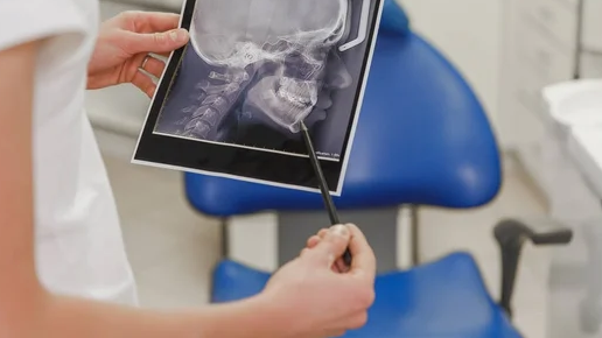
(1) The pen at (323, 185) vs the surface at (586, 201): is the first one nearer the camera? Yes or no?
Solution: Yes.
(2) How far is the x-ray film at (272, 50) from me, looking through this camera?
Solution: 125 centimeters.
(3) camera to the surface at (557, 112) distance pls
Solution: 161 centimeters.
